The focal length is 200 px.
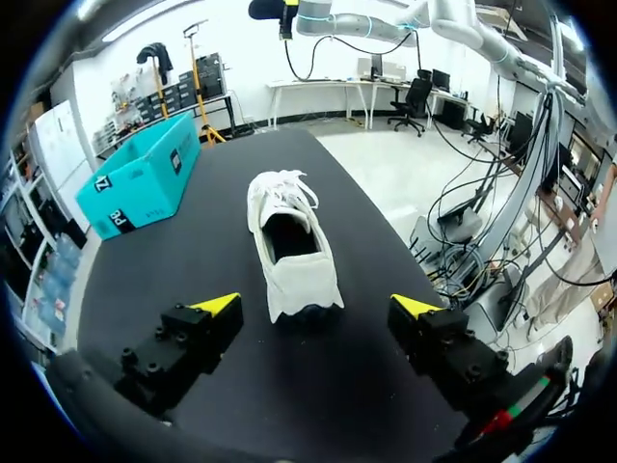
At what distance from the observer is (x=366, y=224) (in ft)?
1.14

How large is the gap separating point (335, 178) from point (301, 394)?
0.41 m

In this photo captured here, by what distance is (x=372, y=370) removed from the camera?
18.3 cm

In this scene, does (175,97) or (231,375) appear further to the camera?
(175,97)

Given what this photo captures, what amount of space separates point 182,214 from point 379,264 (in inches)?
15.96

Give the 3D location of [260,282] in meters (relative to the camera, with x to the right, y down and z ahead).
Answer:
(-0.074, 0.078, 0.272)

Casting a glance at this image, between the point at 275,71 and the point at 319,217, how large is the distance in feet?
9.81

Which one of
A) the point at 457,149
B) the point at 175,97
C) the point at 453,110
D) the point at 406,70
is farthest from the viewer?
the point at 453,110

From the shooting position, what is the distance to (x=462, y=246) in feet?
2.63

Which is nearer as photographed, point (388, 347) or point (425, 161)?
point (388, 347)

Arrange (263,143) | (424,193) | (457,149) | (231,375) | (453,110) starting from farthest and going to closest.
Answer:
1. (453,110)
2. (457,149)
3. (424,193)
4. (263,143)
5. (231,375)

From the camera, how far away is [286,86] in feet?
6.92

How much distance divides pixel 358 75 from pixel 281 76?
1.22 metres

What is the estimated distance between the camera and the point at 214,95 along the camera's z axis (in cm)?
201.2

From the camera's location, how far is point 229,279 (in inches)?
10.80

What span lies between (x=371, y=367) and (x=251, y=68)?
3229 mm

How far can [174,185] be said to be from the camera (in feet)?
1.27

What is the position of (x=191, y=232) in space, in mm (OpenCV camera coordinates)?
(-235, 12, 341)

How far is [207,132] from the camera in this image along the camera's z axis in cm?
208.5

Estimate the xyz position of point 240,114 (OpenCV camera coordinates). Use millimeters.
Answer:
(-1101, -1701, 2601)

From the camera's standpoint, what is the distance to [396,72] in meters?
2.61

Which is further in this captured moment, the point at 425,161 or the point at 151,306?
the point at 425,161

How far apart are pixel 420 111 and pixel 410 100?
0.24m
